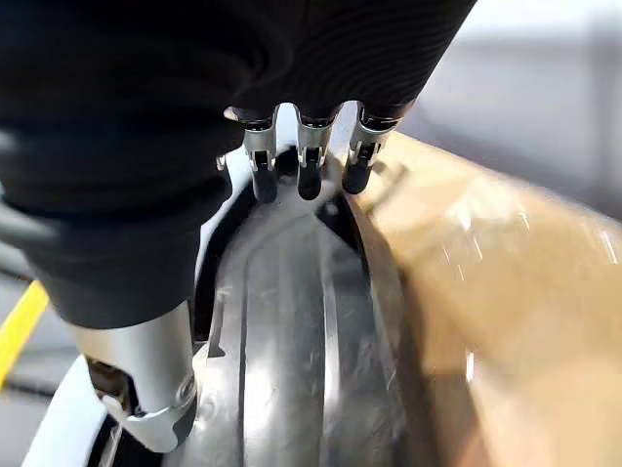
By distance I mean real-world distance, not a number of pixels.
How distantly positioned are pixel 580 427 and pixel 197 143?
14.8cm

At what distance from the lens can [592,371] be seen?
0.374 feet

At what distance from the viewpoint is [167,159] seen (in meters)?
0.047

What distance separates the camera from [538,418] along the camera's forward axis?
112 mm

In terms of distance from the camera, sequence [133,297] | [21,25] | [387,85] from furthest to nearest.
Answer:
[387,85] > [133,297] > [21,25]

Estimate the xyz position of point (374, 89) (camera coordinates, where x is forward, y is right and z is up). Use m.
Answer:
(0.089, 0.017, 0.040)

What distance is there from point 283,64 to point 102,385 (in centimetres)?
8.6

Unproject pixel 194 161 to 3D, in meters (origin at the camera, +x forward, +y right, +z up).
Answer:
(0.053, -0.020, 0.012)

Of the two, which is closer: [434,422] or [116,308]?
[116,308]

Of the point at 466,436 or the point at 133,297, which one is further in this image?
the point at 466,436

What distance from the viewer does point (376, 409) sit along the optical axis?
113mm

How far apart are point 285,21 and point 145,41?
1.06 inches

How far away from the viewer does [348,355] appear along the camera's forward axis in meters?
0.126

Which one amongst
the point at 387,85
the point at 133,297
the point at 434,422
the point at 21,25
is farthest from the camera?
the point at 434,422

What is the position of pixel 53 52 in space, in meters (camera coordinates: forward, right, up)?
(0.033, -0.028, 0.020)

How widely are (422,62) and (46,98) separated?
0.078 m

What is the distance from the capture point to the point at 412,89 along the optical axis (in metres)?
0.093

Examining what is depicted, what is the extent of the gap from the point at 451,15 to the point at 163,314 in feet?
0.289

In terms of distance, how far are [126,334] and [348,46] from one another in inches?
3.08

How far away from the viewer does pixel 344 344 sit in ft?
0.423

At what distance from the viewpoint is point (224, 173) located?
6.9cm

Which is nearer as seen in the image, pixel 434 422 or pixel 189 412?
pixel 189 412

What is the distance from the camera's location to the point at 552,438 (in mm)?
107
